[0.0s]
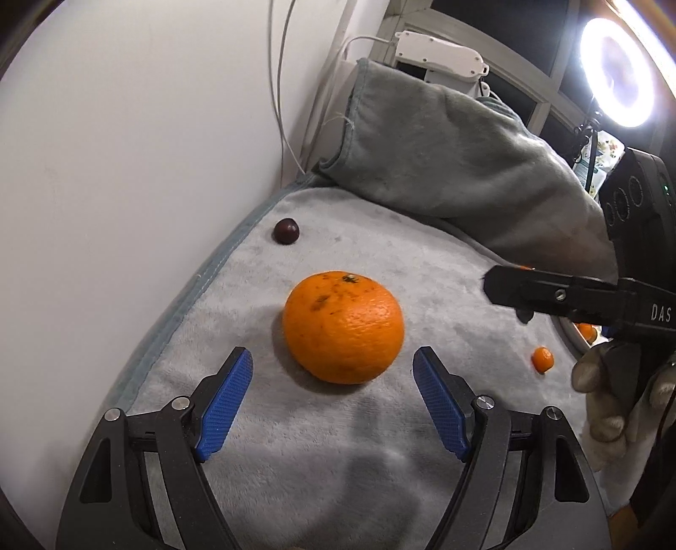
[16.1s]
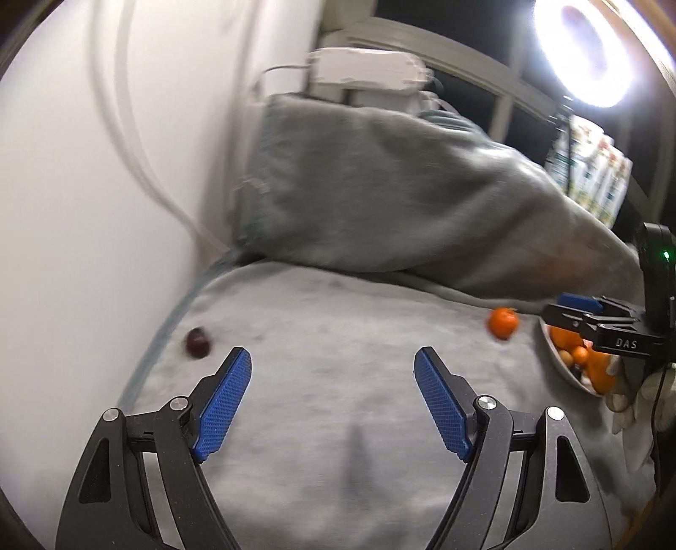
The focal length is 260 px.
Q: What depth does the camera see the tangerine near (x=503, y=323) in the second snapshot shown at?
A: 26.6 cm
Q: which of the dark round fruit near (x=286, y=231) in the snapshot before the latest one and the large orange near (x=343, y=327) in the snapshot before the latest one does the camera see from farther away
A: the dark round fruit
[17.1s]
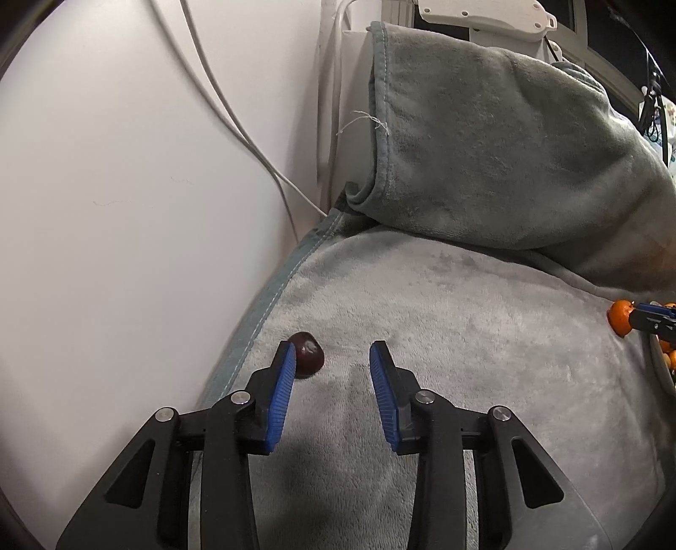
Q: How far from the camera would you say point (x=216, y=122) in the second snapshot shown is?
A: 21.3 cm
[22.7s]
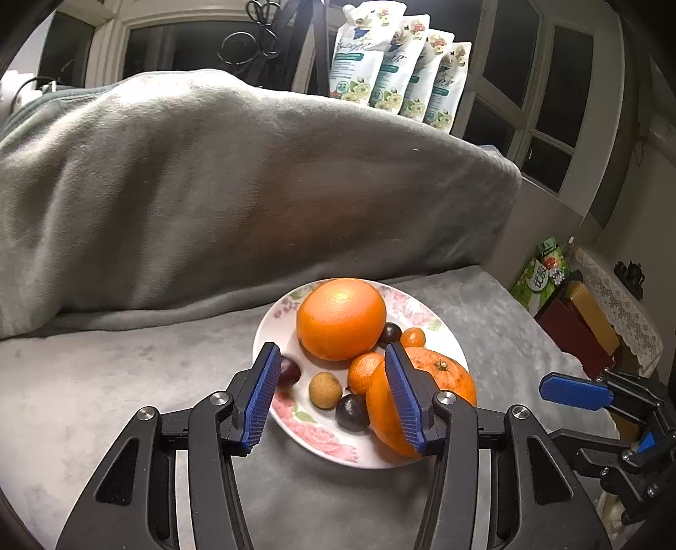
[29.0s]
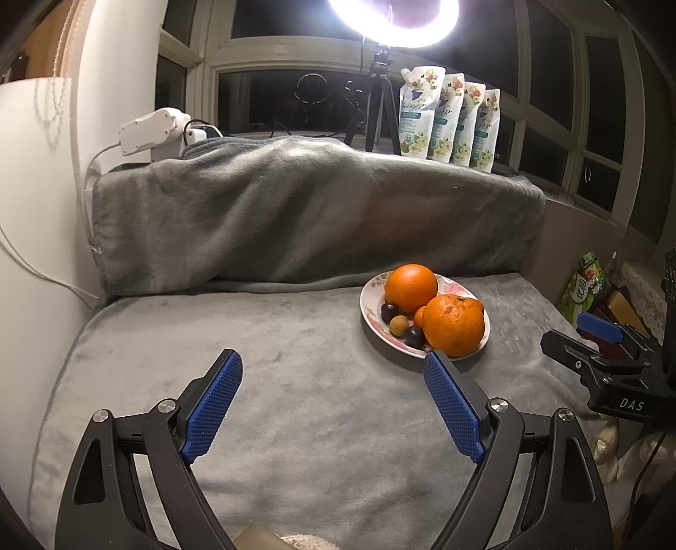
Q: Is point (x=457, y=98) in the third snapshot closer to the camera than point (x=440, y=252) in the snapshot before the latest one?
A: yes
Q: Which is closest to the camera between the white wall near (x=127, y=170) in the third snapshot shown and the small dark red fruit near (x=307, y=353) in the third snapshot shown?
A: the white wall
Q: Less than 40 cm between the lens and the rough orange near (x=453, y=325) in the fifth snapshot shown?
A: yes
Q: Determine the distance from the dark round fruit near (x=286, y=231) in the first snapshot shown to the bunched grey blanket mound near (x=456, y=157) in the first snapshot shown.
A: 24.6 cm
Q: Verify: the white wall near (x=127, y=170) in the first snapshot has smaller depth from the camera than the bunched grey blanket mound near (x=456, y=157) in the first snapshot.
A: yes
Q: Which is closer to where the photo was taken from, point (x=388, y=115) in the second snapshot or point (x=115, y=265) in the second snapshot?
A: point (x=115, y=265) in the second snapshot
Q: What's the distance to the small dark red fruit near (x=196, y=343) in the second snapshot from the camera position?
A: 18.3 cm
